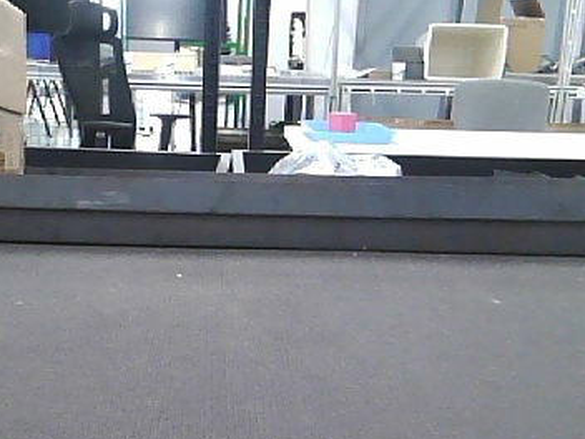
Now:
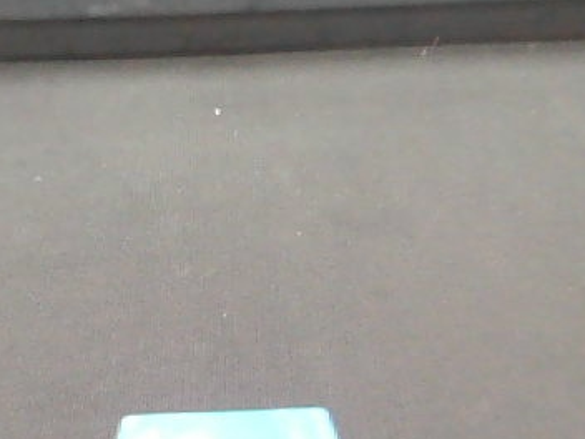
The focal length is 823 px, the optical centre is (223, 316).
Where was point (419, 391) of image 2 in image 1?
[346, 433]
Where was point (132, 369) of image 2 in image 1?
[89, 412]
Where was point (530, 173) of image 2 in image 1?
[443, 319]
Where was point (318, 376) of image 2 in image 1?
[257, 421]
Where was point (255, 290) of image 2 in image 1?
[204, 372]
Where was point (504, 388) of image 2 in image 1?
[420, 434]
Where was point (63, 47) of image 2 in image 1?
[51, 229]
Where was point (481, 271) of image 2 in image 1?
[400, 369]
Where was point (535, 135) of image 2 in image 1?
[447, 300]
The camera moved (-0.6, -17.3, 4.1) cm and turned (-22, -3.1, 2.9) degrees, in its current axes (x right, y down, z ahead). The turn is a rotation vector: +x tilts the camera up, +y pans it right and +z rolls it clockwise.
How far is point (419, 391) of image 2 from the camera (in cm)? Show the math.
In image 1: (346, 433)
Lens distortion: small
Corrected for the turn = (346, 433) rotated by (22, 3.1, -2.9) degrees = (393, 104)
Shift in y = 104 - 391 = -287 px
Pixels from centre = 104 - 316 = -212 px
Depth = (focal length · move down - pixels from centre · move ahead) / shift = (823 · (-17.3) - (-212) · 4.1) / (-287) = (-14237.9 - (-869.2)) / (-287) = -13368.7 / (-287) = 46.6 cm
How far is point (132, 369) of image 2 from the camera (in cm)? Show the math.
In image 1: (89, 412)
Lens distortion: small
Corrected for the turn = (89, 412) rotated by (22, 3.1, -2.9) degrees = (129, 96)
Shift in y = 96 - 369 = -273 px
Pixels from centre = 96 - 316 = -220 px
Depth = (focal length · move down - pixels from centre · move ahead) / shift = (823 · (-17.3) - (-220) · 4.1) / (-273) = (-14237.9 - (-902)) / (-273) = -13335.9 / (-273) = 48.8 cm
